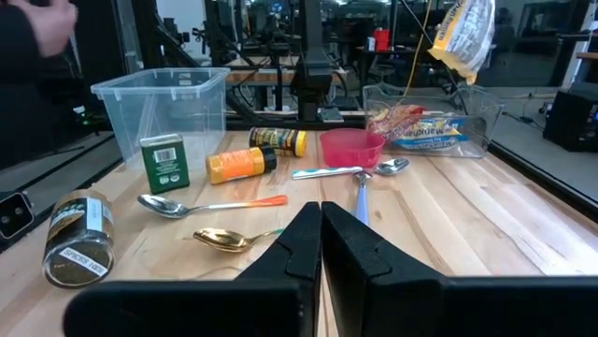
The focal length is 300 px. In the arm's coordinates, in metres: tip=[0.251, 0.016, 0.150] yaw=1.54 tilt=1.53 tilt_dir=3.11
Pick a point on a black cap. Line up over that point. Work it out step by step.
Black cap: at (271, 160)
Where the gripper would land: below the picture
Offset right in the picture ~ -0.066 m
Offset up in the picture ~ 0.387 m
Picture right, in the arm's axes = (cos(yaw), sin(yaw)) = (cos(1.54), sin(1.54)) = (0.031, 1.000)
Picture up, in the arm's axes = (-sin(yaw), cos(yaw)) = (-1.000, 0.031)
Move = offset right * picture right + offset up * picture up = -0.066 * (0.031, 1.000) + 0.387 * (-1.000, 0.031) = (-0.389, -0.054) m
Target = tip + move = (0.251, 0.016) + (-0.389, -0.054) = (-0.138, -0.038) m
Distance to move = sqrt((-0.389)**2 + (-0.054)**2) = 0.393 m
Lined up to begin with (within 0.02 m)? 0.393 >= 0.02, so no
